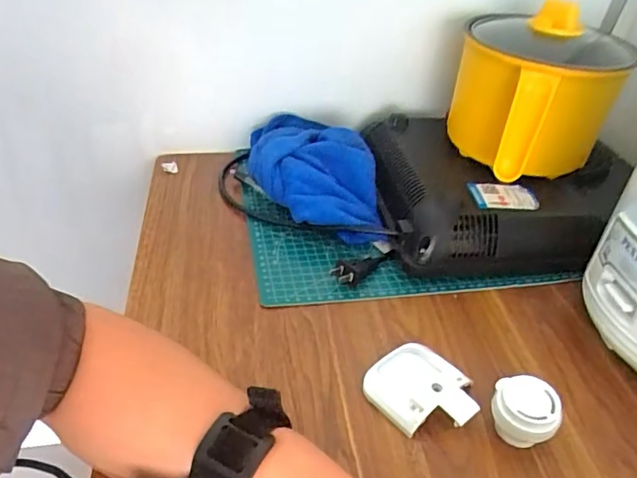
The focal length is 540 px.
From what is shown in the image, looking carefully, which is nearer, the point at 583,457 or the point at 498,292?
the point at 583,457

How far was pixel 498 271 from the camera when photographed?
20.76 inches

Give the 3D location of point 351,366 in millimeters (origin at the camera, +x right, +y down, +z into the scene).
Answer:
(26, 102, 426)

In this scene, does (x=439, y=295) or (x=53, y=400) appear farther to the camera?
(x=439, y=295)

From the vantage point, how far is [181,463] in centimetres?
29.7

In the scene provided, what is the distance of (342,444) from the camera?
369mm

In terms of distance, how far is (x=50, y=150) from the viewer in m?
1.361

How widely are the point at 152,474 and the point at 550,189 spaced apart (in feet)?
1.652

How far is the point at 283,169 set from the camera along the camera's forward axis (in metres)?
0.574

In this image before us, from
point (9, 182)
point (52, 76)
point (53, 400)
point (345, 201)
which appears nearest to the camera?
point (53, 400)

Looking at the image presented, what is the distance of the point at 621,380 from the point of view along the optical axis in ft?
1.447

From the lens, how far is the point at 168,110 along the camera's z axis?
1.190 m

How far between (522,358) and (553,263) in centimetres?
13.0

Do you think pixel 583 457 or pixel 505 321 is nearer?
pixel 583 457

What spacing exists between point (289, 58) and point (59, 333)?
58.9 centimetres

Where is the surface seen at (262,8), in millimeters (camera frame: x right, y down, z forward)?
(-75, -310, 730)

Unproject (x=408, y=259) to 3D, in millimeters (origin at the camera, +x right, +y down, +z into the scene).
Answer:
(86, 20, 511)

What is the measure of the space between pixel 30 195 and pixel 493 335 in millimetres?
1335

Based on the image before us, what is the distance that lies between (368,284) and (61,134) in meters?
1.119

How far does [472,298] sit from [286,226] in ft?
0.655

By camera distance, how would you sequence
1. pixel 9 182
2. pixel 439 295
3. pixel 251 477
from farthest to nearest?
pixel 9 182, pixel 439 295, pixel 251 477

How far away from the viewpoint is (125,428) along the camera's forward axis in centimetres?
30.6

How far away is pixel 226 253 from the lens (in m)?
0.525
